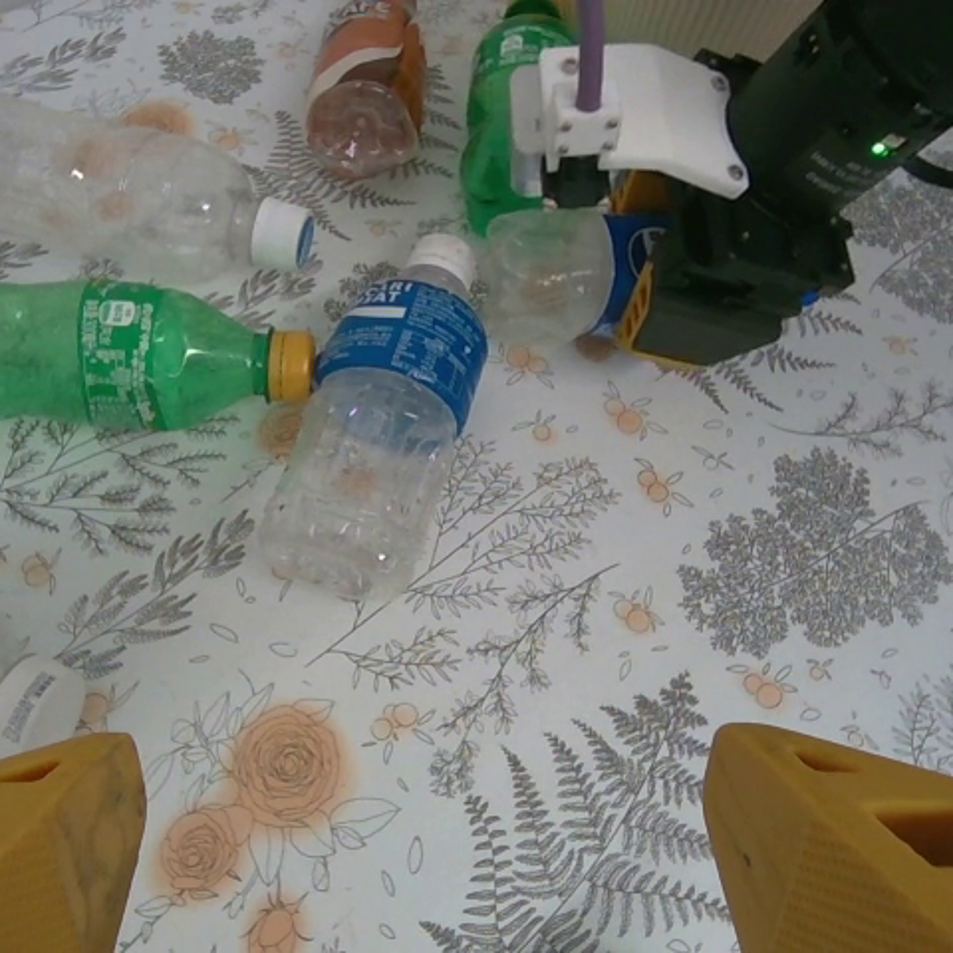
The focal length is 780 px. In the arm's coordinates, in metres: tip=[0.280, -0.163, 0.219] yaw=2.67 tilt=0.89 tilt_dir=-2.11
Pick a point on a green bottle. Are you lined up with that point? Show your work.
Green bottle: at (80, 352)
Where the gripper would land, going straight down: (383, 820)
Error right in the image ~ -0.118 m
Error up in the image ~ 0.162 m
Image right, in the arm's axes = (cos(yaw), sin(yaw)) = (cos(2.67), sin(2.67)) = (-0.891, 0.454)
Image up, in the arm's axes = (-sin(yaw), cos(yaw)) = (-0.454, -0.891)
Move = error right * image right + error up * image up = -0.118 * (-0.891, 0.454) + 0.162 * (-0.454, -0.891) = (0.032, -0.198) m
Target = tip + move = (0.280, -0.163) + (0.032, -0.198) = (0.312, -0.361) m
Length of the move = sqrt(0.032**2 + (-0.198)**2) = 0.201 m
Lined up (within 0.02 m)? 0.201 >= 0.02, so no
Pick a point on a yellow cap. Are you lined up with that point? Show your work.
Yellow cap: at (290, 358)
Where the gripper would land, going straight down: (383, 820)
Error right in the image ~ -0.040 m
Error up in the image ~ 0.173 m
Image right, in the arm's axes = (cos(yaw), sin(yaw)) = (cos(2.67), sin(2.67)) = (-0.891, 0.454)
Image up, in the arm's axes = (-sin(yaw), cos(yaw)) = (-0.454, -0.891)
Move = error right * image right + error up * image up = -0.040 * (-0.891, 0.454) + 0.173 * (-0.454, -0.891) = (-0.043, -0.172) m
Target = tip + move = (0.280, -0.163) + (-0.043, -0.172) = (0.237, -0.335) m
Length of the move = sqrt((-0.043)**2 + (-0.172)**2) = 0.177 m
Lined up (within 0.02 m)? 0.177 >= 0.02, so no
